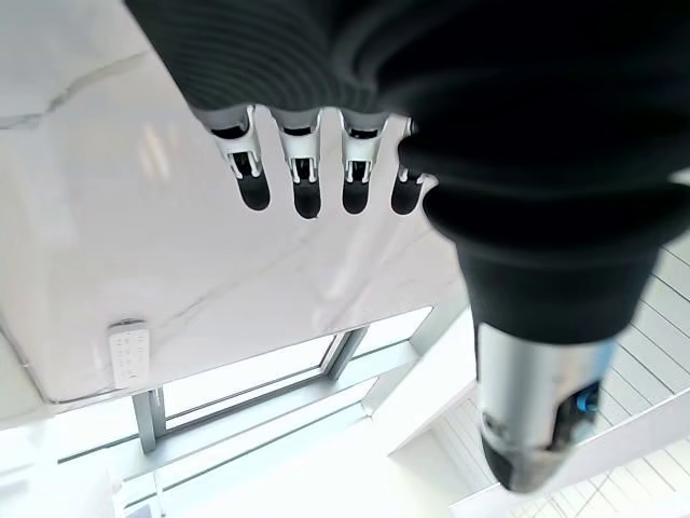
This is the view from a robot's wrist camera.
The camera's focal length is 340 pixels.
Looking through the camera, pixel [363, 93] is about 7 cm away.
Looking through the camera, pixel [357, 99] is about 7 cm away.
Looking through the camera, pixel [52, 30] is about 32 cm away.
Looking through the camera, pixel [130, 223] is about 50 cm away.
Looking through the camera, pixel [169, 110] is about 42 cm away.
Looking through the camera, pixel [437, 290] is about 128 cm away.
